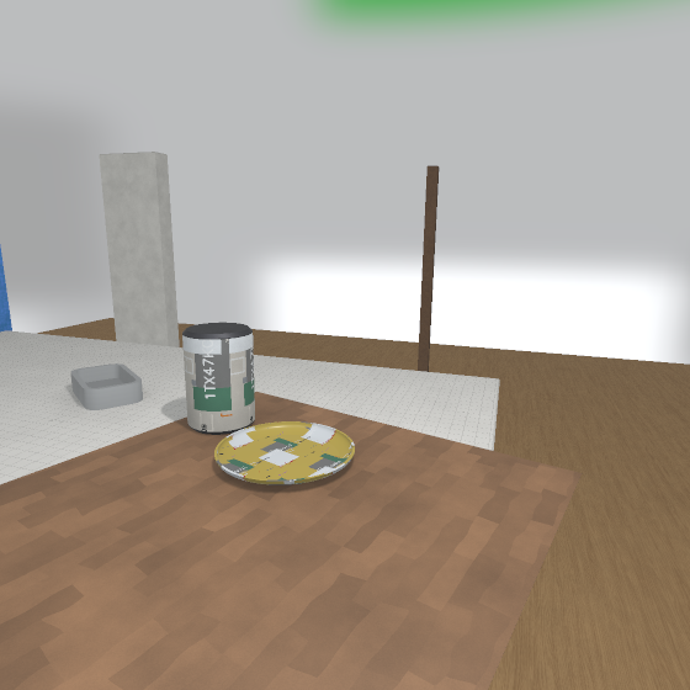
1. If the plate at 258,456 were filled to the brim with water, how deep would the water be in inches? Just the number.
0.4
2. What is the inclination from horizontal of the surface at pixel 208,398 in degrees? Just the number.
90
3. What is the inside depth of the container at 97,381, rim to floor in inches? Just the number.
0.8
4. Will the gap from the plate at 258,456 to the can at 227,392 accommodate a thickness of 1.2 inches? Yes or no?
no
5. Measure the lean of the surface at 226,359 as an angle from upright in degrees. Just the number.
0
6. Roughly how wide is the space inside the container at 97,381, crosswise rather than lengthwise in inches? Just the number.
2.2
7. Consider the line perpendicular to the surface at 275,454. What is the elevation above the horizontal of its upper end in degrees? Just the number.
90
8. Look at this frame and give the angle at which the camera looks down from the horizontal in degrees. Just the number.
13
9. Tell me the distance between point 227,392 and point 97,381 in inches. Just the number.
11.0
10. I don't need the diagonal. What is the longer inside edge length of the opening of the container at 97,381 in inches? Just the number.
4.0
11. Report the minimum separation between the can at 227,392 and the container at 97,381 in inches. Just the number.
4.0
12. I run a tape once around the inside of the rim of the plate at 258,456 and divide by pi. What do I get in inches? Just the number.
5.0
